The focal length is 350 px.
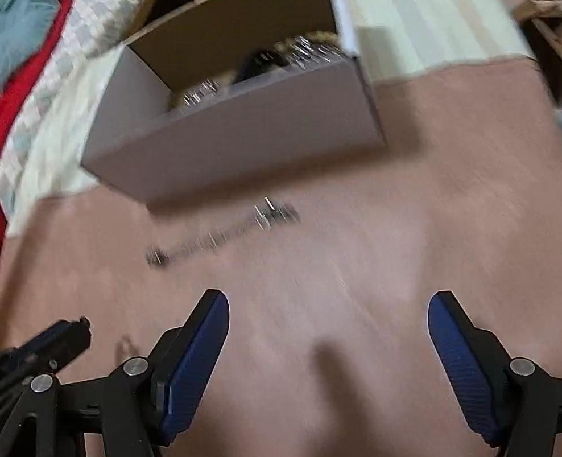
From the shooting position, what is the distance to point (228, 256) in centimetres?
20.7

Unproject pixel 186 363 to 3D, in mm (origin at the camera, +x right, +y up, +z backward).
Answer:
(-24, -33, -80)

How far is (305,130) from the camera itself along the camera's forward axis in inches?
7.01

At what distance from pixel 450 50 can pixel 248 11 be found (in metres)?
0.147

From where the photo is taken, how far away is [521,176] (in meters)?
0.148

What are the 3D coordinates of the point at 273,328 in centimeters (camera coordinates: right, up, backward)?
(-0.5, -5.2, -17.9)

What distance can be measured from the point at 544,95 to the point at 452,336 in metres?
0.171

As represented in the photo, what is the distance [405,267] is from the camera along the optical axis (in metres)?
0.161

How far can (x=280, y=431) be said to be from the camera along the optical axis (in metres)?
0.158

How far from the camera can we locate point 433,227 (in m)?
0.162

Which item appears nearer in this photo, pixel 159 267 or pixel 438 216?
pixel 438 216

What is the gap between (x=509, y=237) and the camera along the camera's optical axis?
0.468 feet

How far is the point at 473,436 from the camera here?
119 mm

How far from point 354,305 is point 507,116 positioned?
0.136 metres

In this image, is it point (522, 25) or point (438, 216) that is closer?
point (438, 216)

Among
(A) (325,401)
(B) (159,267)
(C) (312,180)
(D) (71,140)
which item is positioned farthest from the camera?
(D) (71,140)

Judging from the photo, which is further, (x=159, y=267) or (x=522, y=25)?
(x=522, y=25)

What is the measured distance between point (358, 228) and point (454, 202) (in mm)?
52

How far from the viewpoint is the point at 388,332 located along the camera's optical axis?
0.504 feet

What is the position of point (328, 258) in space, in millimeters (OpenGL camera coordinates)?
(24, -15, -180)

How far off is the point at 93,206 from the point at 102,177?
0.095 metres

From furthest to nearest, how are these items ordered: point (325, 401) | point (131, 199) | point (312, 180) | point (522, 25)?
point (522, 25) → point (131, 199) → point (312, 180) → point (325, 401)

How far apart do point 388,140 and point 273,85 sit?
0.078 m
